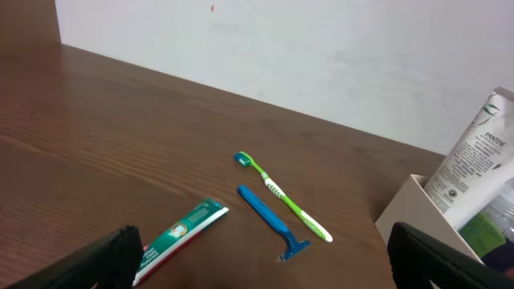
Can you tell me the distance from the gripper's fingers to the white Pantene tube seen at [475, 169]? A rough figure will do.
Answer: 10 in
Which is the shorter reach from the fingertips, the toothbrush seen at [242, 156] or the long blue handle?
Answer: the long blue handle
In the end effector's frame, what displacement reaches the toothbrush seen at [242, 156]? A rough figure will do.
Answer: left: 1 in, down: 5 in, forward: 11 in
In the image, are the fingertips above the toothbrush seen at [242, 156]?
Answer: no
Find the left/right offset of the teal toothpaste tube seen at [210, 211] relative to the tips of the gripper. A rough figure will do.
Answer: left: 2 in
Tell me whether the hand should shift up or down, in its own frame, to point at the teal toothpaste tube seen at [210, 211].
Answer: down
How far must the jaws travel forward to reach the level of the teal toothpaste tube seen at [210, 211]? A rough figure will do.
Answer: 6 in
